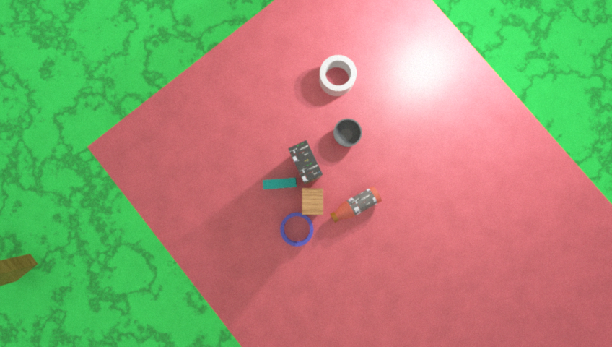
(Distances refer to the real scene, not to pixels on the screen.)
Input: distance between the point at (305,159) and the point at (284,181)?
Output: 14 cm
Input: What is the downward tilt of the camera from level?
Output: 86°
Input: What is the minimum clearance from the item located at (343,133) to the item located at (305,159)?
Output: 8 cm
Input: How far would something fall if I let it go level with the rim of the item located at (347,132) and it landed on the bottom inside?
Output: 4 cm
